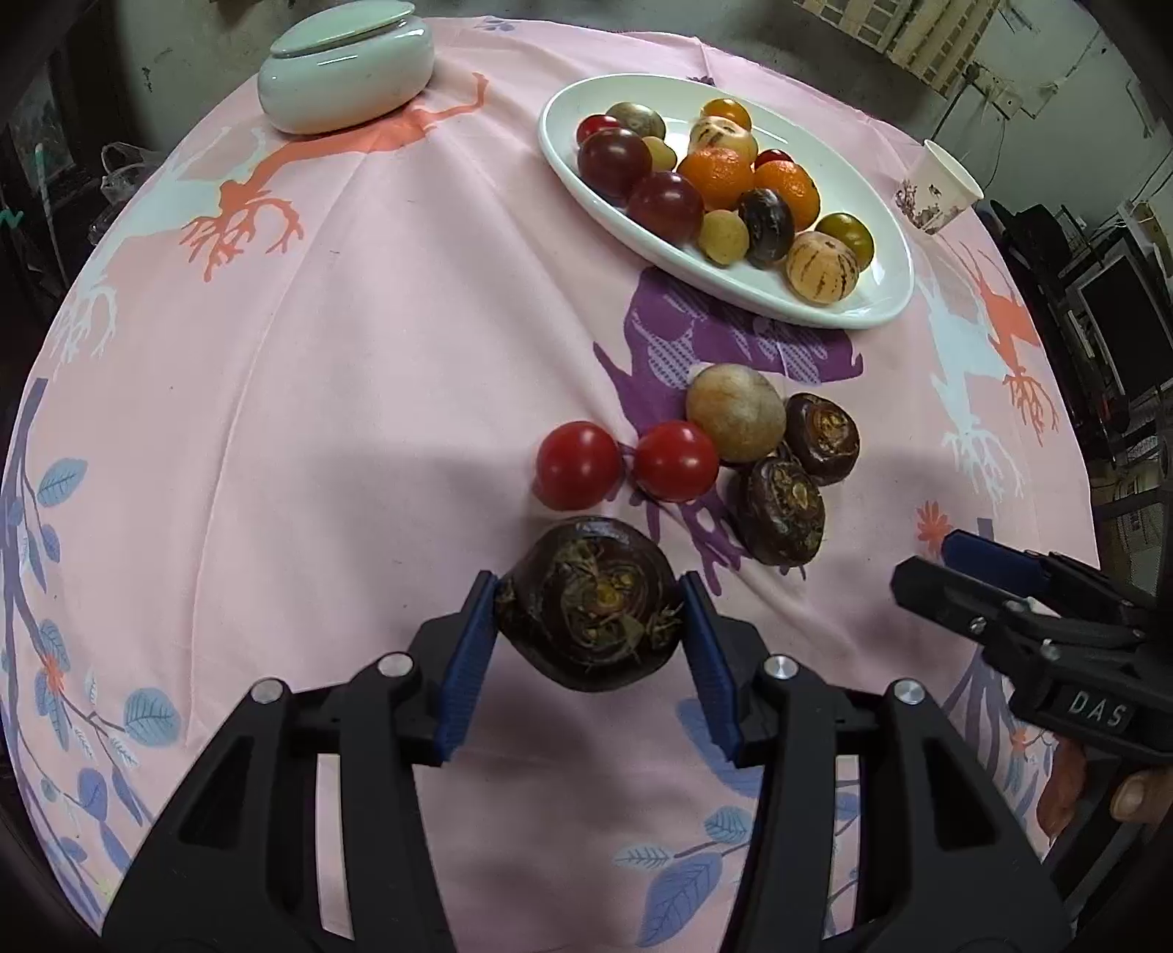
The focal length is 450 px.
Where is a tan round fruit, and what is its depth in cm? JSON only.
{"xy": [735, 411], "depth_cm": 15.7}
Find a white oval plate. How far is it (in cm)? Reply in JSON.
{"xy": [868, 296], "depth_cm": 22.4}
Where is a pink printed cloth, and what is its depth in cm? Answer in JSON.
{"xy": [330, 404], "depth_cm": 15.8}
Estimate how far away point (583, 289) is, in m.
0.198
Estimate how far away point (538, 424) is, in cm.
17.2
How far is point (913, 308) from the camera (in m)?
0.251
